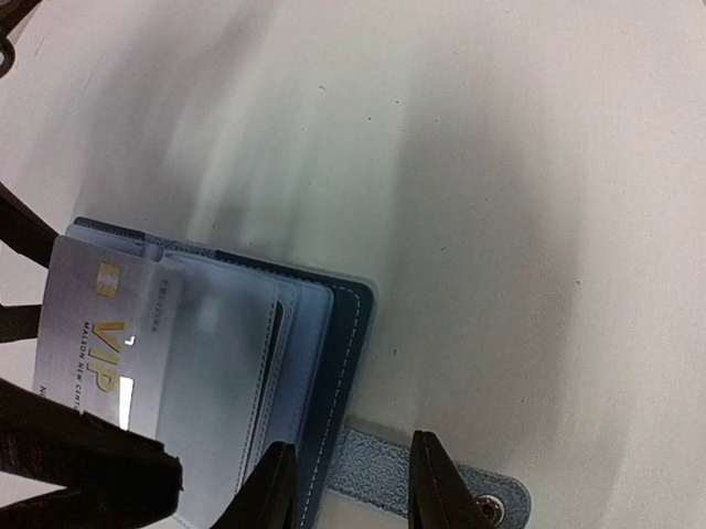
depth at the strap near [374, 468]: 101 mm
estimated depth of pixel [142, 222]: 148 mm
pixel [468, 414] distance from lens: 97 mm
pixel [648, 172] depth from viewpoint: 91 mm
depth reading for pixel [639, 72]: 96 mm
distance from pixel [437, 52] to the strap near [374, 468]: 141 mm
